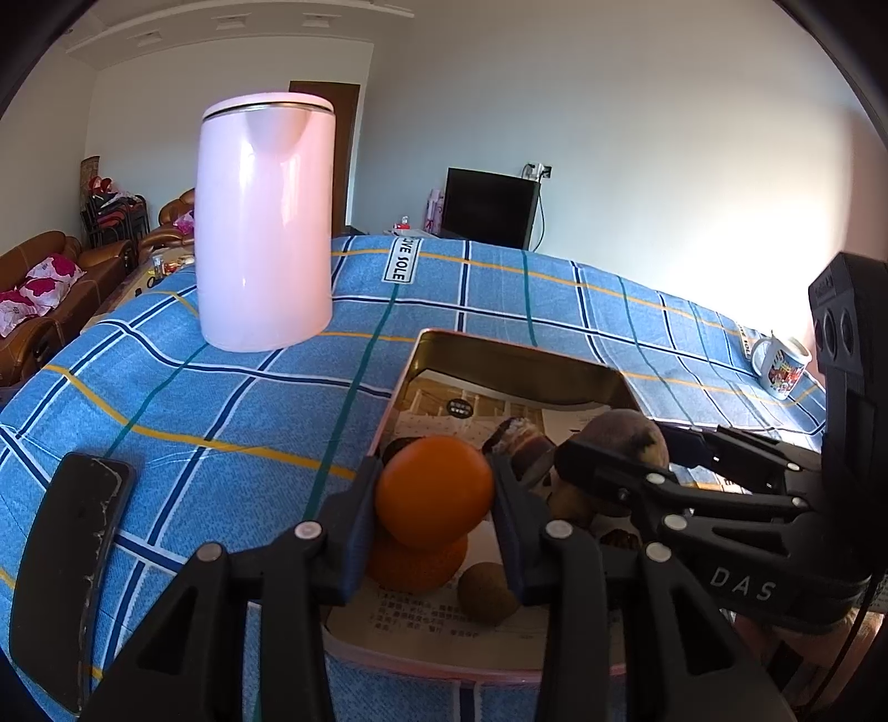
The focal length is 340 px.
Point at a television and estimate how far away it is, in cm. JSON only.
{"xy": [492, 209], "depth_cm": 165.7}
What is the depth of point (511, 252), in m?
0.423
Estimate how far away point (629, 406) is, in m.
0.198
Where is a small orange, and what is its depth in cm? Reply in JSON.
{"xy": [436, 487], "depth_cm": 9.5}
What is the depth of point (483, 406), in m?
0.238
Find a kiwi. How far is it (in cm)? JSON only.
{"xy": [485, 597], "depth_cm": 10.9}
